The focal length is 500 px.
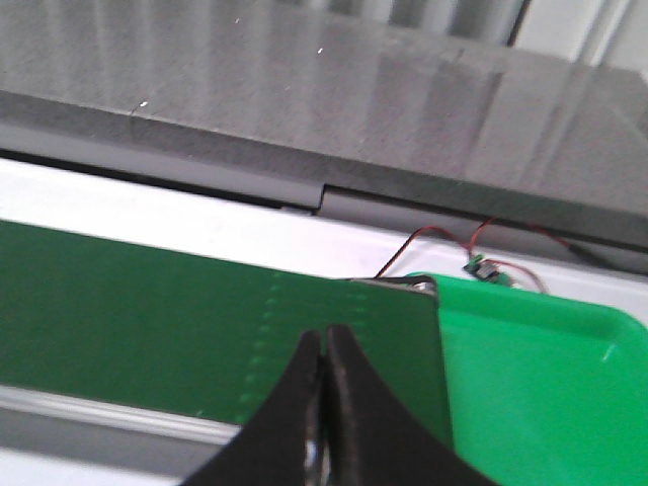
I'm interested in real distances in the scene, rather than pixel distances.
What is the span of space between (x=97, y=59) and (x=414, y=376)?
1.892 feet

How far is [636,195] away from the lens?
591 millimetres

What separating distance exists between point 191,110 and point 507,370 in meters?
0.436

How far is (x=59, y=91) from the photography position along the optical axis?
1.873 feet

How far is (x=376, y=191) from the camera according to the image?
57.5cm

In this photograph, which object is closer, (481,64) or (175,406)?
(175,406)

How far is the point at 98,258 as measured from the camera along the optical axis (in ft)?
1.326

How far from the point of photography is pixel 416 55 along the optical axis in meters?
0.906

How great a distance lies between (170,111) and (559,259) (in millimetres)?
499

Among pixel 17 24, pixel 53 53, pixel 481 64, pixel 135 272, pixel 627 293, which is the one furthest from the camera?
pixel 481 64

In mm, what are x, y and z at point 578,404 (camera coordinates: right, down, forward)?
(226, 152, 442)

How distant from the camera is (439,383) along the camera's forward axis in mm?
355

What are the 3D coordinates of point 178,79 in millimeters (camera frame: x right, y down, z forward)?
(-184, -197, 649)

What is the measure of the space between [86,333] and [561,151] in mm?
599

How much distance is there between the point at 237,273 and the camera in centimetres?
41.5

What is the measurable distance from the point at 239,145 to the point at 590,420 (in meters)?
0.432

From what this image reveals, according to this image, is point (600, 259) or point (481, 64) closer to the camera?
point (600, 259)

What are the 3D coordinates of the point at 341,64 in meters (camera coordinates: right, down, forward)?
(0.034, -0.268, 0.802)

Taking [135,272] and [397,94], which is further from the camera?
[397,94]

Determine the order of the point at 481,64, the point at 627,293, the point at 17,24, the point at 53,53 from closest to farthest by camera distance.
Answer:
the point at 627,293 < the point at 53,53 < the point at 17,24 < the point at 481,64

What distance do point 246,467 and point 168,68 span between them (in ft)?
2.263

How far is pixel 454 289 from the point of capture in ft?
1.651

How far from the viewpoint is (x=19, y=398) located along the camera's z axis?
0.308 m
